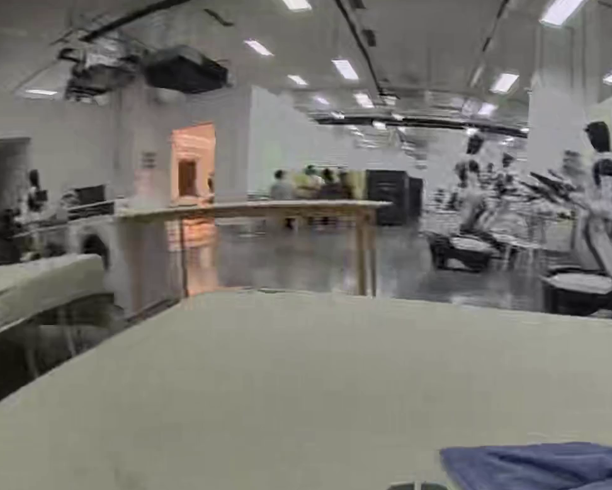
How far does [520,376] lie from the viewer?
21.86 inches

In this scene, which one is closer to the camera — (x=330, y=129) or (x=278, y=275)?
(x=278, y=275)

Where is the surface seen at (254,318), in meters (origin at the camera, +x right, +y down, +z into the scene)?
(-0.147, 0.197, 0.994)

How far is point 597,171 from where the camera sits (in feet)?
6.21

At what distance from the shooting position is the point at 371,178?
777.8 cm

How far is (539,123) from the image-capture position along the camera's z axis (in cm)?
486.3

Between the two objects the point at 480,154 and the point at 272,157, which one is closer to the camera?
the point at 480,154

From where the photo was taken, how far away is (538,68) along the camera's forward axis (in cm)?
473.8

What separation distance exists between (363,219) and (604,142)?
1905 mm

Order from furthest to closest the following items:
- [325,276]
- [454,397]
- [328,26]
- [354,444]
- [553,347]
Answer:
[328,26] > [325,276] > [553,347] > [454,397] > [354,444]

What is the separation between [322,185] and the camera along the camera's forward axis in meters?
6.88

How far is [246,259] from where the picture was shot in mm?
5108

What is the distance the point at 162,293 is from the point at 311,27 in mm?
6272

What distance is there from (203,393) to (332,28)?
7.65 m

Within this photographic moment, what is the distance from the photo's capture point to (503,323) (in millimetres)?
865

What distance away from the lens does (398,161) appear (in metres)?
7.53

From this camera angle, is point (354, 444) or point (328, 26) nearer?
point (354, 444)

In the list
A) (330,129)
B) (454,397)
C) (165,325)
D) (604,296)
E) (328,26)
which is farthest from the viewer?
(330,129)

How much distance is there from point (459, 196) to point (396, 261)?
4.009ft

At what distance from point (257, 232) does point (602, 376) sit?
6.99 m

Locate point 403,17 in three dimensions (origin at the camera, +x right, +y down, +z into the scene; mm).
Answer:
(1598, -4843, 6529)

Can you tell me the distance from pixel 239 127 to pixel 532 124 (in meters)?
5.31

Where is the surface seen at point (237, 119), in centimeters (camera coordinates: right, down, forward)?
(-146.1, -250.8, 704.4)
